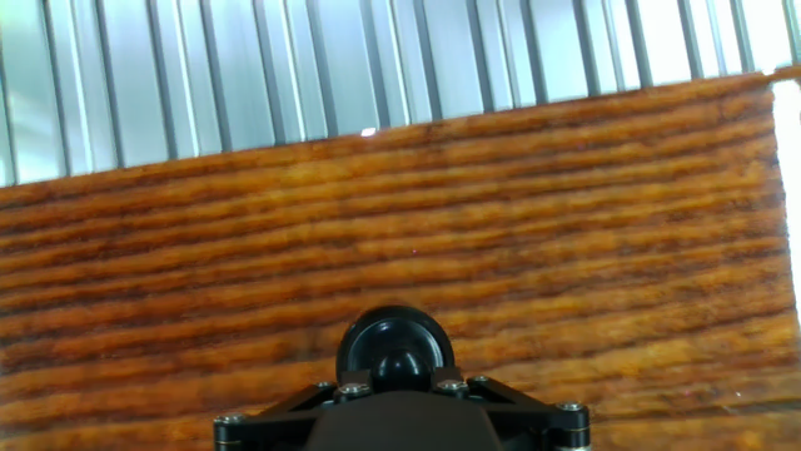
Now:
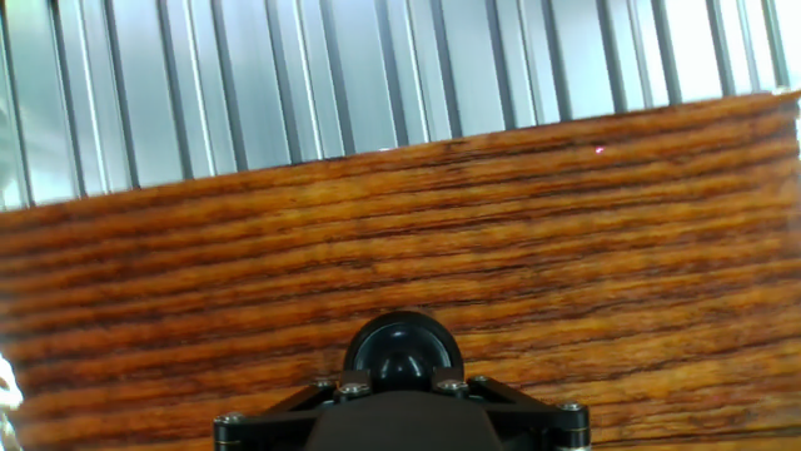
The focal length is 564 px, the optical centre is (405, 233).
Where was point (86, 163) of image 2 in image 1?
[73, 145]
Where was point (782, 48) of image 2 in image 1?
[748, 38]
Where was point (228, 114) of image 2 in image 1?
[213, 96]
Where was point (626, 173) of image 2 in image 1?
[599, 157]
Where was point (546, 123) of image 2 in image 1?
[523, 106]
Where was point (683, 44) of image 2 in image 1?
[654, 34]
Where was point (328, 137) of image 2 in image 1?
[311, 119]
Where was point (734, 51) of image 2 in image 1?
[701, 41]
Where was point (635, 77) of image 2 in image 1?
[607, 64]
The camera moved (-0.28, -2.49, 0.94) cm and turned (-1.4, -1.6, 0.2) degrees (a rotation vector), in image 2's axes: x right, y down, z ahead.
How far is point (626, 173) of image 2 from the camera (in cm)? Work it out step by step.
Same point in image 1: (599, 157)
Lens distortion: small
Corrected for the turn = (599, 157) rotated by (1.4, 1.6, -0.2) degrees = (617, 141)
Shift in y = 141 - 173 = -32 px
Pixels from centre = 141 - 233 = -92 px
Depth = (focal length * move down - pixels from centre * move ahead) / shift = (564 * (-2.49) - (-92) * 0.94) / (-32) = (-1404.36 - (-86.48)) / (-32) = -1317.88 / (-32) = 41.2 cm
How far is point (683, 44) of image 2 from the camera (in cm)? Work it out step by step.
Same point in image 1: (654, 34)
Lens distortion: small
Corrected for the turn = (654, 34) rotated by (1.4, 1.6, -0.2) degrees = (675, 15)
Shift in y = 15 - 44 = -29 px
Pixels from centre = 15 - 233 = -218 px
Depth = (focal length * move down - pixels from centre * move ahead) / shift = (564 * (-2.49) - (-218) * 0.94) / (-29) = (-1404.36 - (-204.92)) / (-29) = -1199.44 / (-29) = 41.4 cm
